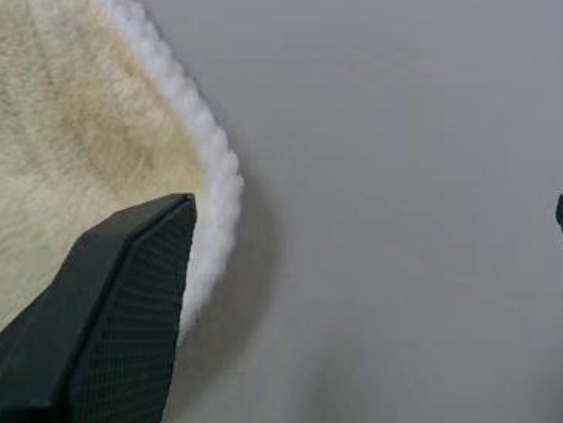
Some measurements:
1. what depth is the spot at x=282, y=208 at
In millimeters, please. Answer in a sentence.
It's roughly 183 mm from the lens.
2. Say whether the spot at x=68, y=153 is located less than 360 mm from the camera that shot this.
Yes
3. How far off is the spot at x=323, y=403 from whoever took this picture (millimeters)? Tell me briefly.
About 170 mm from the camera.
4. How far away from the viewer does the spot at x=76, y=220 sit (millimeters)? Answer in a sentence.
The spot at x=76, y=220 sits about 152 mm away.
